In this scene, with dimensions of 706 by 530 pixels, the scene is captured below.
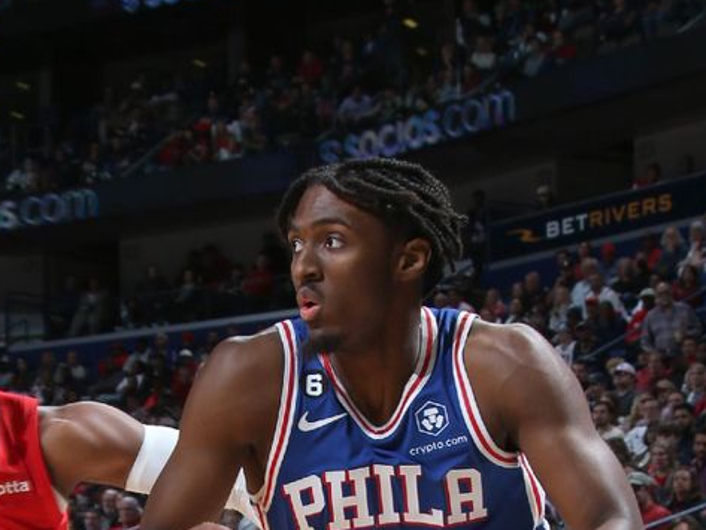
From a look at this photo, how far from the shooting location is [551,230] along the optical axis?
1976 cm

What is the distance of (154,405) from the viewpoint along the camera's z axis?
18.4 m

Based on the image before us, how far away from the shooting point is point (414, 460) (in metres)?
3.48

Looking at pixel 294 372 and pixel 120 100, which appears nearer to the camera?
pixel 294 372

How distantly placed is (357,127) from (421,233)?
59.5 feet

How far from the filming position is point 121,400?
1991 centimetres

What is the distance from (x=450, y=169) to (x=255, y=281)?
10.4 ft

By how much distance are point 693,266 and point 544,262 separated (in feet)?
14.1

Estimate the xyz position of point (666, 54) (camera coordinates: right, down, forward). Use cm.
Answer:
(350, -235, 1901)

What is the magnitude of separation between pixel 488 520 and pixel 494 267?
16.6 metres

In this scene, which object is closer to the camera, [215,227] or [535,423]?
[535,423]

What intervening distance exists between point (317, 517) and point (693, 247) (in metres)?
12.7

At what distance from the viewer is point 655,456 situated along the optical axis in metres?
11.5

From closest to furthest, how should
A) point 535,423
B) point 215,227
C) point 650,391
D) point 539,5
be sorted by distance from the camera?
point 535,423 < point 650,391 < point 539,5 < point 215,227

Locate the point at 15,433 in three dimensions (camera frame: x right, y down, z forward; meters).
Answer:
(-0.93, 0.47, 4.61)

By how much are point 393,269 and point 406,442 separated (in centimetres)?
38

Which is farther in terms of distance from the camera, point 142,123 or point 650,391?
point 142,123

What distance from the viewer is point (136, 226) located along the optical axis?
26.6 meters

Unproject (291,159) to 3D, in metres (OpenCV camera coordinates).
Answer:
(-0.83, -1.44, 22.86)

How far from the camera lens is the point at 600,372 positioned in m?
15.1

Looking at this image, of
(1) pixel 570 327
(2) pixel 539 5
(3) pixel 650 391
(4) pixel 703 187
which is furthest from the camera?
(2) pixel 539 5

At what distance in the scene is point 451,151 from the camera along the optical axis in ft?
73.2

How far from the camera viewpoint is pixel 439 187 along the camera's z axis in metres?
3.80
